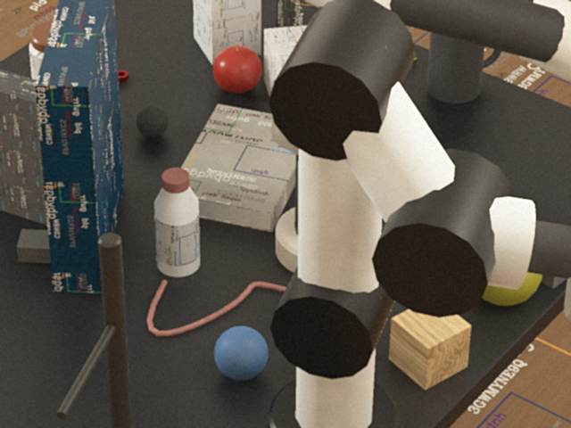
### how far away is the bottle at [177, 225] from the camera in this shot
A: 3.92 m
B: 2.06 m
B: 2.06 m

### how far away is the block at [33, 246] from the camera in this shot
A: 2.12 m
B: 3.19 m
A: 2.12 m

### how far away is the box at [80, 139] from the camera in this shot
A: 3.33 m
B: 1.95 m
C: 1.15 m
B: 1.95 m

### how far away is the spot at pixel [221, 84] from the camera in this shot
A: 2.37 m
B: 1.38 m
A: 2.37 m

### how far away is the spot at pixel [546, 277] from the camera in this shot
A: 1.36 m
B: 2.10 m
B: 2.10 m

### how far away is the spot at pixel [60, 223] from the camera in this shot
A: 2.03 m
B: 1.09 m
A: 2.03 m

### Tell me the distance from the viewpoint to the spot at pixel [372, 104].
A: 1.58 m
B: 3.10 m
A: 1.58 m

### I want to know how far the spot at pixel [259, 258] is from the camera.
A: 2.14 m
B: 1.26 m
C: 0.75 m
A: 2.14 m

